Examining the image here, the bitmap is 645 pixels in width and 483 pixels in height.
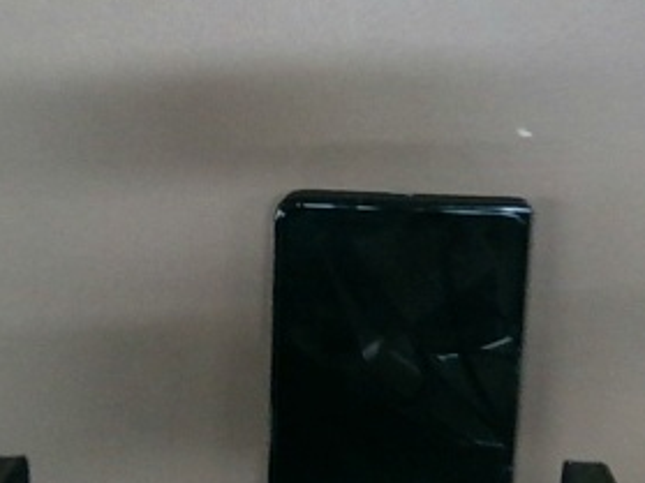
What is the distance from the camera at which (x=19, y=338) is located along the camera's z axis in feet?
0.876

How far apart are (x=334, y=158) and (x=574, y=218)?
0.071 m

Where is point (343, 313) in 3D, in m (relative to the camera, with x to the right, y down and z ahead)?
(0.006, 0.019, 0.250)

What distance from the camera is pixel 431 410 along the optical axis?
259 mm

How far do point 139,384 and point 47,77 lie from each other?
9.3 cm

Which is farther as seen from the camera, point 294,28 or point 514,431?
point 514,431

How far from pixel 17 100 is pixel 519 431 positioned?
173mm

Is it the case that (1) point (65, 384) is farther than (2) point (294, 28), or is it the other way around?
(1) point (65, 384)

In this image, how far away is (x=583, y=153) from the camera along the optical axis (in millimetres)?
249

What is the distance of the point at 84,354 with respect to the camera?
0.268 m

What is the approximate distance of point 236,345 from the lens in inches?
10.47

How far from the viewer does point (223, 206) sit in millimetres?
255

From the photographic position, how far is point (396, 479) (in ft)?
0.866

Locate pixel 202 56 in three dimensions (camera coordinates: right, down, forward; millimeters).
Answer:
(-33, -51, 243)

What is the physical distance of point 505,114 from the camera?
0.246 metres

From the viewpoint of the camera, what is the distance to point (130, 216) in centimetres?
25.6

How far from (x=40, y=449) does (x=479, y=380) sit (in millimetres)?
131

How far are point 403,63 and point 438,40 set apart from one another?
0.45 inches

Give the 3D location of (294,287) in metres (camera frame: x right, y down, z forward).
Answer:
(-0.007, 0.012, 0.248)

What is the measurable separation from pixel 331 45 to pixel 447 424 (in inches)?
4.40

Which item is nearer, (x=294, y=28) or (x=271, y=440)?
(x=294, y=28)
